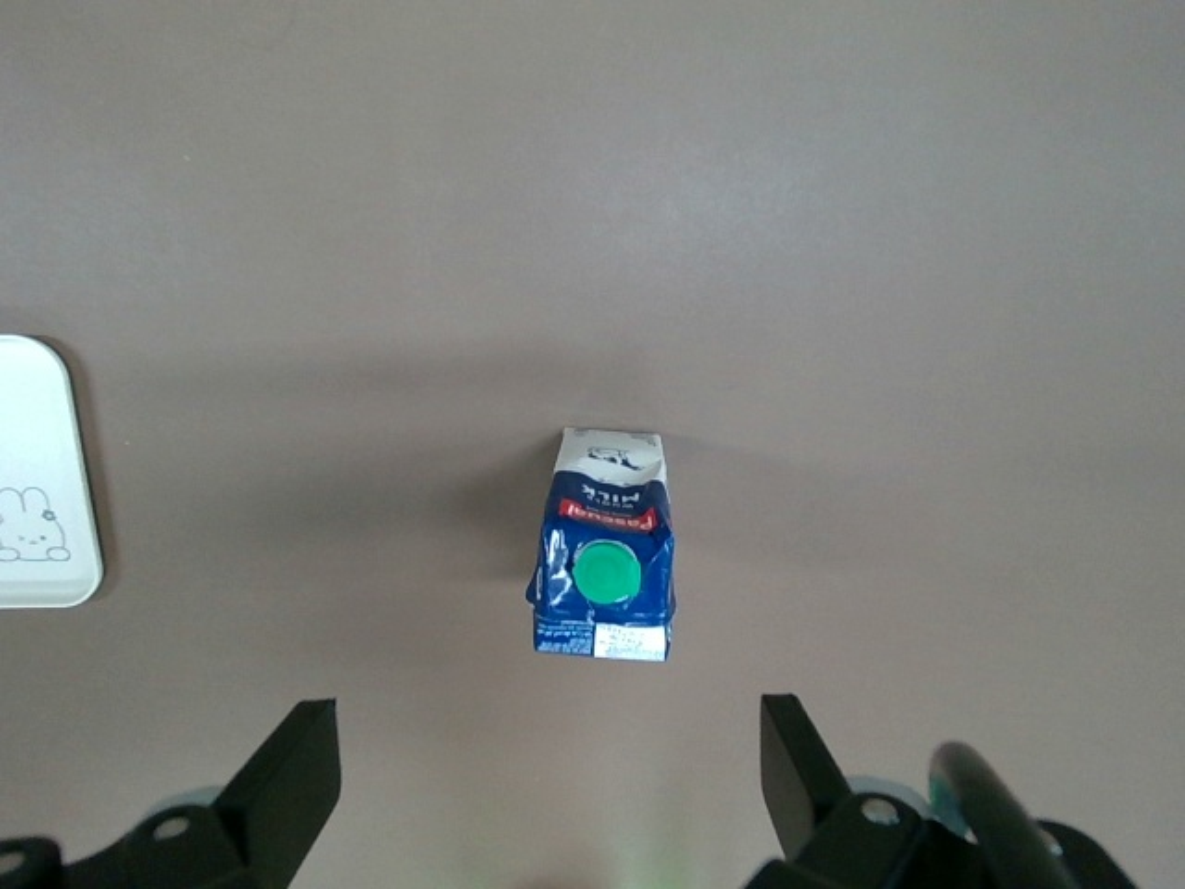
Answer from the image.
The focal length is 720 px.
What's the z-distance of the tray from the camera? 0.561 metres
Hey, how wide's the milk? 0.071 metres
dist the milk at (604, 571) to the tray at (41, 482)? 0.485 metres
What's the depth to the milk? 0.365 metres
